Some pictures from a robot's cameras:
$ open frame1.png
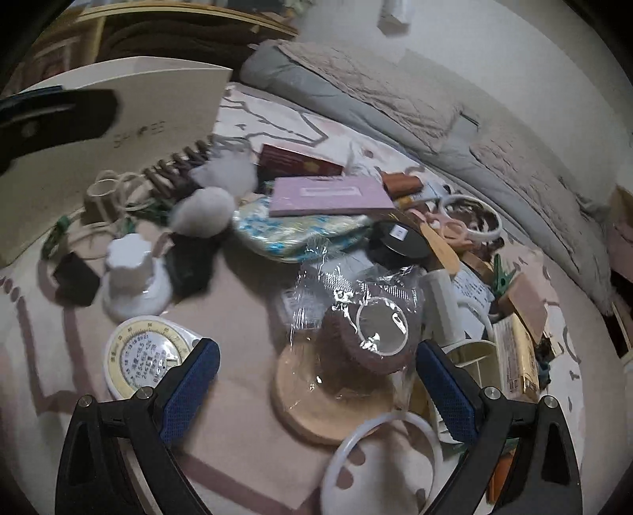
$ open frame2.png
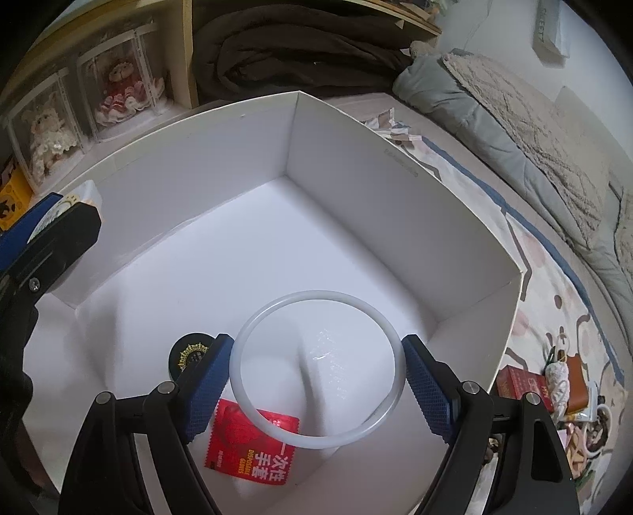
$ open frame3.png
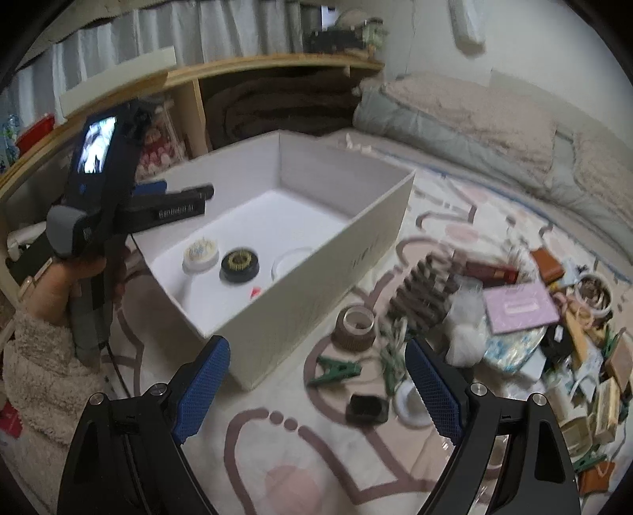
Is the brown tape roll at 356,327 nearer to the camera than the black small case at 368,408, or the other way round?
the black small case
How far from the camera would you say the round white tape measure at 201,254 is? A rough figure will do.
0.31 m
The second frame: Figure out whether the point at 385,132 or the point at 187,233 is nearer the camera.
the point at 187,233
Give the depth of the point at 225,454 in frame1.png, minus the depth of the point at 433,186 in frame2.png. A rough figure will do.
-0.08 m
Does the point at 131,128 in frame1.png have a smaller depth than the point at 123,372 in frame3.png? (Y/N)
Y
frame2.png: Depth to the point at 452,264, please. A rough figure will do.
0.19 m
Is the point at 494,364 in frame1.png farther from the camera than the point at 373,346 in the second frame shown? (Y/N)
N
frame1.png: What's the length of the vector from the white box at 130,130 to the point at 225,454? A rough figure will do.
0.27 m
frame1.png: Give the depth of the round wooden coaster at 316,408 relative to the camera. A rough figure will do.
0.10 m
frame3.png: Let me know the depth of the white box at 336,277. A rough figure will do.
0.23 m
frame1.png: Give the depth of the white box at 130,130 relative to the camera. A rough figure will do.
0.15 m
